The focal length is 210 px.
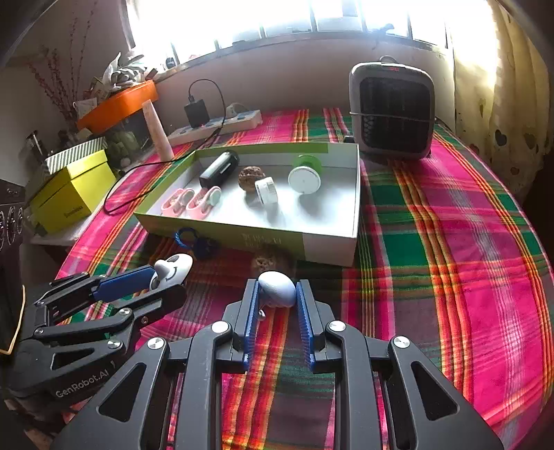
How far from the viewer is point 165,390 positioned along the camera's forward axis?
0.050m

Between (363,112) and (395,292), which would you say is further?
(363,112)

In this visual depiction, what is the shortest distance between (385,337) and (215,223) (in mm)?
154

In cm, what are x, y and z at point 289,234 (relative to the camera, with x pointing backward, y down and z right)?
(-14.9, 0.1, 1.0)

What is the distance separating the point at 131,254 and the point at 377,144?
34.4 centimetres

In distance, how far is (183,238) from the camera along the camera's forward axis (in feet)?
0.615

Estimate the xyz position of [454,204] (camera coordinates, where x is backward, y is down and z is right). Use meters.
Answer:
(-0.177, -0.032, 0.203)

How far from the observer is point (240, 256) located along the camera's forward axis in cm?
18.6

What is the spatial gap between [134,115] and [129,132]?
0.165 feet

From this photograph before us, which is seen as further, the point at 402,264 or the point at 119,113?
the point at 119,113

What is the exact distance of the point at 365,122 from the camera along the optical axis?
228mm

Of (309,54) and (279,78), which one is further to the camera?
(279,78)

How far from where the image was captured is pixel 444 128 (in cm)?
32.9

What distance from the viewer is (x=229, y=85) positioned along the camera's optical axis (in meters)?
0.493

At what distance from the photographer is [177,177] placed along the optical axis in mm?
273

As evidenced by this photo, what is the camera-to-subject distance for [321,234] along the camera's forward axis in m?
0.141

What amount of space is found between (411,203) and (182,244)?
0.229 m

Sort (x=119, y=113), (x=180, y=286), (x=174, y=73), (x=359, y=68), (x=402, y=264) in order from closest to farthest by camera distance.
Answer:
(x=180, y=286) → (x=402, y=264) → (x=359, y=68) → (x=119, y=113) → (x=174, y=73)

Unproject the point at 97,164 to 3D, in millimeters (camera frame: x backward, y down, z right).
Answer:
(-362, -165, -431)

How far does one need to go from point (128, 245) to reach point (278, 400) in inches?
9.73

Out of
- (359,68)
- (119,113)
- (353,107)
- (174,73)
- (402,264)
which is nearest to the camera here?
(402,264)

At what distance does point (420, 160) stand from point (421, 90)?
10.7cm

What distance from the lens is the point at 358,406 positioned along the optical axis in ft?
0.132
